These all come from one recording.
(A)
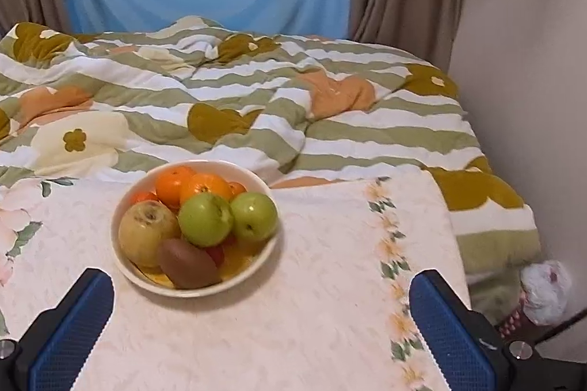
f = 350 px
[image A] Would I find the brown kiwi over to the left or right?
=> left
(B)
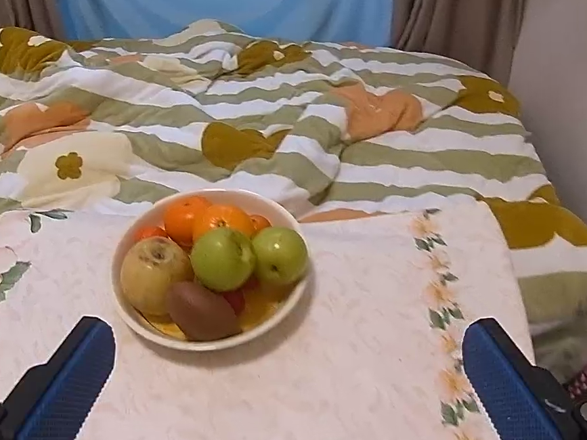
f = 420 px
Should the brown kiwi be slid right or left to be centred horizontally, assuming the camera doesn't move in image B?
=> right
